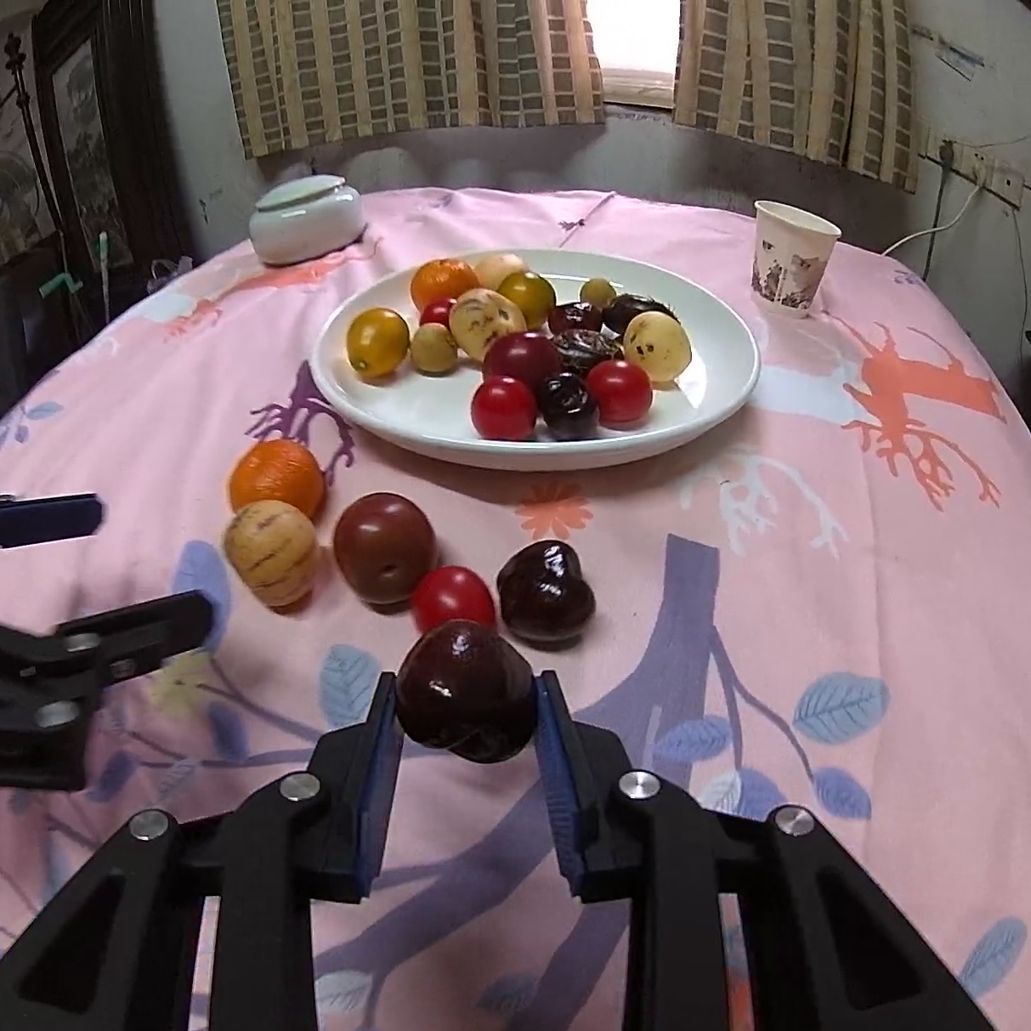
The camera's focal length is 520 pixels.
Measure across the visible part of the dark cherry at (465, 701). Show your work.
Real size ≈ 2.8 cm
Edges: (450, 750), (490, 628)
Size in the image = sqrt((490 - 450)^2 + (750 - 628)^2) = 128 px
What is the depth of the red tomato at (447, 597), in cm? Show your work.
Real size ≈ 2.7 cm
Edges: (411, 602), (490, 593)
Size in the image = sqrt((490 - 411)^2 + (602 - 593)^2) = 80 px
Depth = focal length * real size / size in the image = 520 * 2.7 / 80 = 17.6 cm
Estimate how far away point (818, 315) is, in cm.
32.2
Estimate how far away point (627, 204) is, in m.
0.509
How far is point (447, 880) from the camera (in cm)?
13.3
